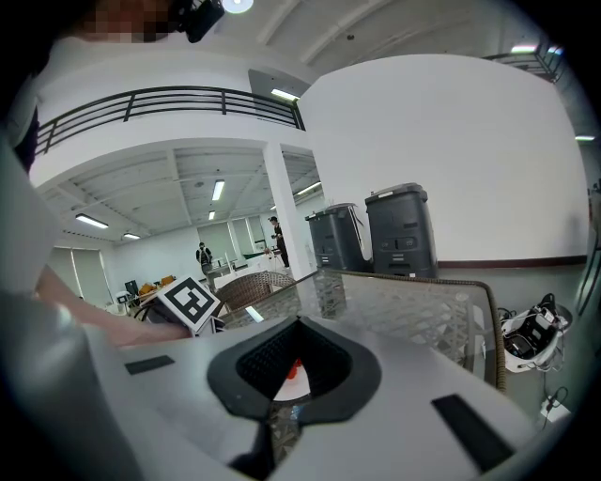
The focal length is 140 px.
Which is at less depth: the spot at pixel 312,122 or the spot at pixel 424,184?
the spot at pixel 424,184
ok so the spot at pixel 300,126 and the spot at pixel 251,132, which one is further away from the camera in this shot
the spot at pixel 300,126
Which one is less deep in the scene, the spot at pixel 268,287 or the spot at pixel 289,134?
the spot at pixel 268,287
I'm wondering how far the spot at pixel 268,287 is from the spot at pixel 312,122.
2.85 m
Tell me the distance between the spot at pixel 400,223 and the spot at pixel 289,134.
2.22 m
